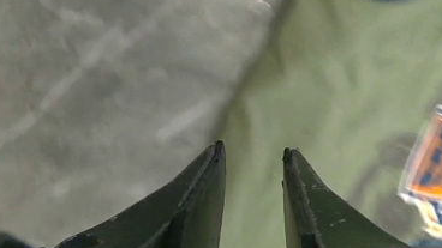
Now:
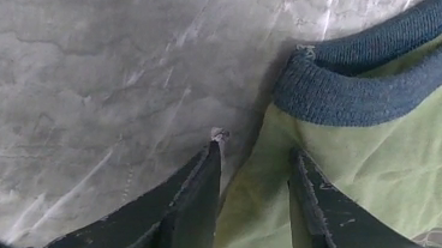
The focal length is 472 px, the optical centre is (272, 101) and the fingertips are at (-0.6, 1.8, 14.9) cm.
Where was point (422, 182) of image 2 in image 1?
[404, 78]
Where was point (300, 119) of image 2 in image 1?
out of view
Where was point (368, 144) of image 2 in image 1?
[374, 20]
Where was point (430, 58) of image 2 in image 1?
out of view
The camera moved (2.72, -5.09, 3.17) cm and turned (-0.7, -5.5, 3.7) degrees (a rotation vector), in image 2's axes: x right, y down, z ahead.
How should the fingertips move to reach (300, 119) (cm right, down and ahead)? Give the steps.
In image 1: out of view, so can't triangulate
Depth ≈ 14.8 cm
Right of the camera = (x - centre x) · depth / focal length = (300 - 272) · 14.8 / 472 = 0.9 cm
Down from the camera = (y - centre y) · depth / focal length = (119 - 101) · 14.8 / 472 = 0.6 cm
Offset = (right, down, depth) - fingertips = (0.9, 0.6, 14.8) - (-0.6, 1.8, 14.9) = (1.5, -1.2, -0.1) cm
Would the fingertips close on that exact spot? maybe
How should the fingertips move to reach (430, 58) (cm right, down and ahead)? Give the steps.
In image 1: out of view, so can't triangulate
Depth ≈ 16.7 cm
Right of the camera = (x - centre x) · depth / focal length = (430 - 272) · 16.7 / 472 = 5.6 cm
Down from the camera = (y - centre y) · depth / focal length = (58 - 101) · 16.7 / 472 = -1.5 cm
Offset = (right, down, depth) - fingertips = (5.6, -1.5, 16.7) - (-0.6, 1.8, 14.9) = (6.2, -3.3, 1.8) cm
Would the fingertips close on that exact spot? no
